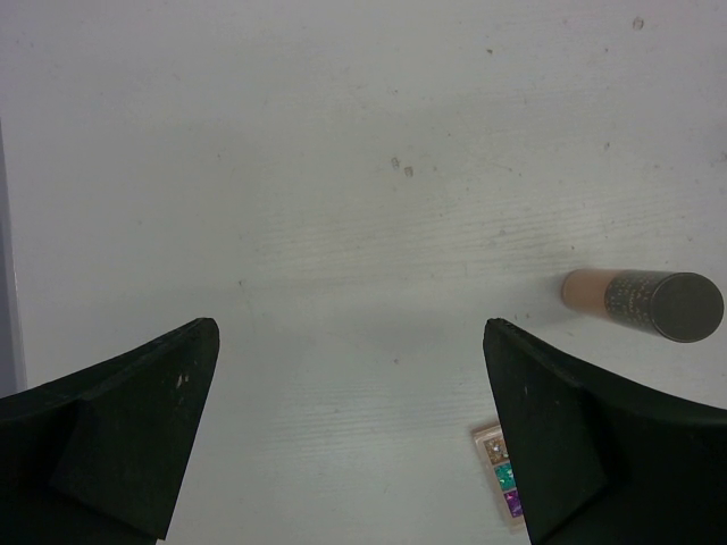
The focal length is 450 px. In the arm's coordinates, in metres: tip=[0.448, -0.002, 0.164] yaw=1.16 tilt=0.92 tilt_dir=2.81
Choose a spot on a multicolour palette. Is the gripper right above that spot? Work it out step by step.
Multicolour palette: pixel (491, 445)
Going straight down, the gripper lands at: (381, 309)
Gap right in the image ≈ 0.075 m
Gap up in the image ≈ -0.094 m
Image right, in the arm's axes = (cos(yaw), sin(yaw)) = (cos(1.16), sin(1.16)) = (0.399, 0.917)
Image up, in the arm's axes = (-sin(yaw), cos(yaw)) = (-0.917, 0.399)
Move = gap right * image right + gap up * image up = 0.075 * (0.399, 0.917) + (-0.094) * (-0.917, 0.399) = (0.116, 0.031) m
Goal = tip + move = (0.448, -0.002) + (0.116, 0.031) = (0.564, 0.029) m
Length of the move = sqrt(0.116^2 + 0.031^2) = 0.120 m
Lined up (within 0.02 m)? 0.120 >= 0.02, so no
